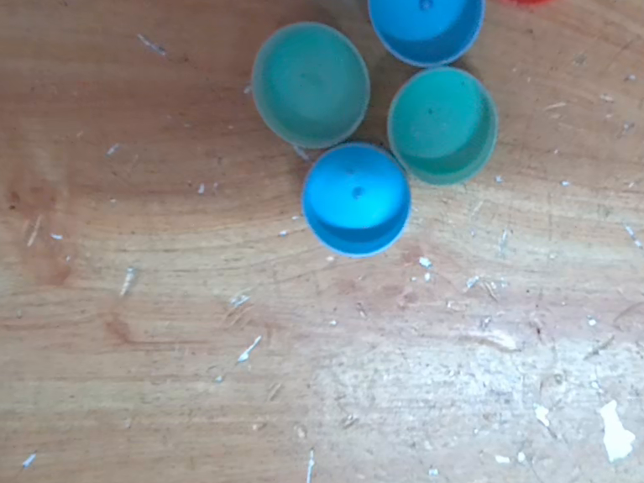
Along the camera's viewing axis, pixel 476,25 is 4.9 in out.
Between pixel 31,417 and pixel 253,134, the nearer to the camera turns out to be pixel 253,134.
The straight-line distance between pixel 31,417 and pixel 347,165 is 4.2 in.
